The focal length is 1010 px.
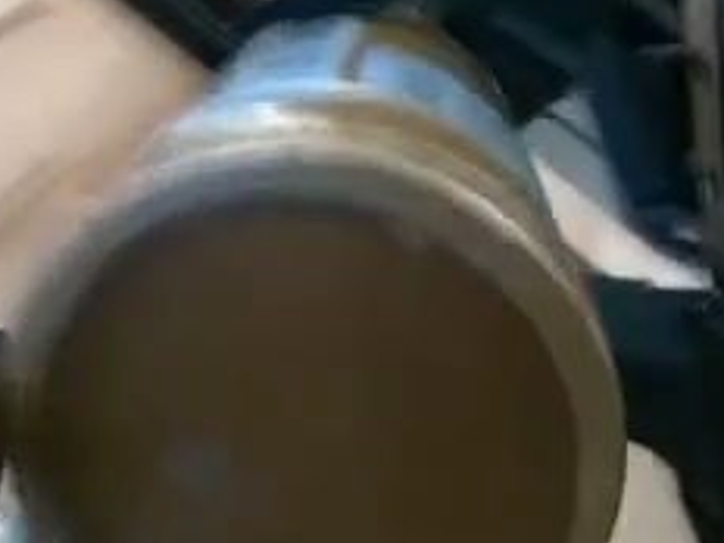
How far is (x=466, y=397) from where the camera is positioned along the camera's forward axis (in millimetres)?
99

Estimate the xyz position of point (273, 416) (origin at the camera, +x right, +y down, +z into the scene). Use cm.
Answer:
(-0.9, 1.4, 10.0)

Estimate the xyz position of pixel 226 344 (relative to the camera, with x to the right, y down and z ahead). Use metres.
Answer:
(-0.013, 0.007, 0.097)

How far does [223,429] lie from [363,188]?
28mm

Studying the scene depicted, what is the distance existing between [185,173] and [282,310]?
16 mm

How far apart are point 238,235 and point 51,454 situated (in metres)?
0.030

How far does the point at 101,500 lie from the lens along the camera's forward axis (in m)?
0.103

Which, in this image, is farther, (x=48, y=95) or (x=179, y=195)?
(x=48, y=95)

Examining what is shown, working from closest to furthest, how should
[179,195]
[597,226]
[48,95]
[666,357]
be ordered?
[179,195] < [666,357] < [48,95] < [597,226]

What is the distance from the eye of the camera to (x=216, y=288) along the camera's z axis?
95mm

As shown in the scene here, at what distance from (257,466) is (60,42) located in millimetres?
489

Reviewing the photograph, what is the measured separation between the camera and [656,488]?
613 millimetres

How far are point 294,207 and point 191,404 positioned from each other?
0.074ft

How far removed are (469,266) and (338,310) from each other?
1.3 centimetres

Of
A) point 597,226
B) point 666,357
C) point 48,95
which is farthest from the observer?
point 597,226

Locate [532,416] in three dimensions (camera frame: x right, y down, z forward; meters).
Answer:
(0.016, 0.014, 0.100)

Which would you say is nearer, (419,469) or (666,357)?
(419,469)

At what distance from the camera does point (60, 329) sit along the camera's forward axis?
0.096m

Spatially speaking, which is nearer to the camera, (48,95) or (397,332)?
(397,332)

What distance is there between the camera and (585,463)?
10.2 cm

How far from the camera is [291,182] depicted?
0.299ft

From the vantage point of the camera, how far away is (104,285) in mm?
95

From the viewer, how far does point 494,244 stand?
0.307ft
